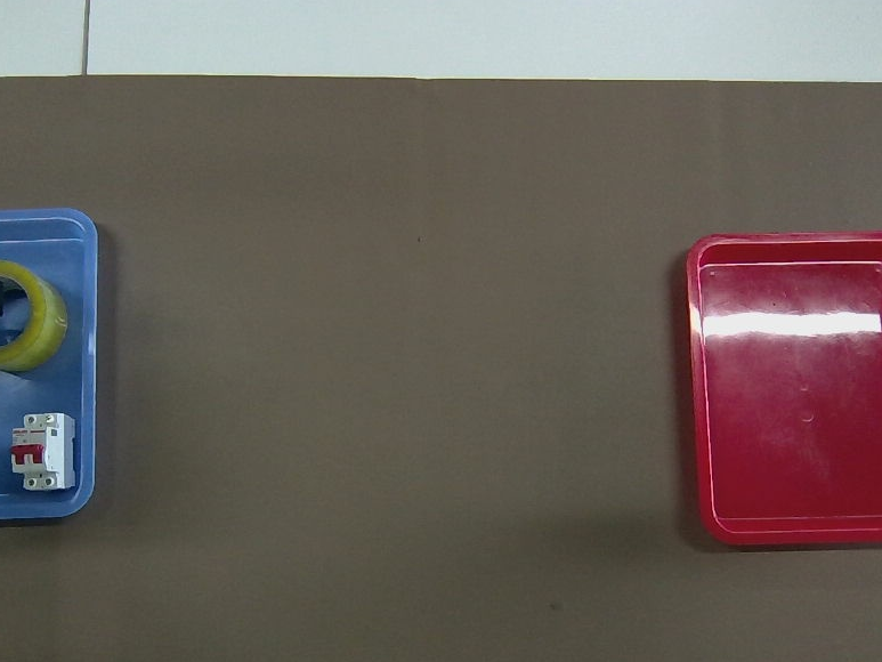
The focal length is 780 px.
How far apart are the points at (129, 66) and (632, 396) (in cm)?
68.5
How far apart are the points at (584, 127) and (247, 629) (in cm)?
67.2
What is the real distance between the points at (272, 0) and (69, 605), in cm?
72.0
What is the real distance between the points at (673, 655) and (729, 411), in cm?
26.9
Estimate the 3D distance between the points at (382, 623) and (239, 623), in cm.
15.4
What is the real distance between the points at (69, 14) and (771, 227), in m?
0.845
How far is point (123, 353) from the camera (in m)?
0.866
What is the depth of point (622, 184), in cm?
88.4
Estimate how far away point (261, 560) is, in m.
0.840
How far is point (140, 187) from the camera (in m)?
0.884
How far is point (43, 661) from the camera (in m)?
0.816
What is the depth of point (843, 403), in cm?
85.1
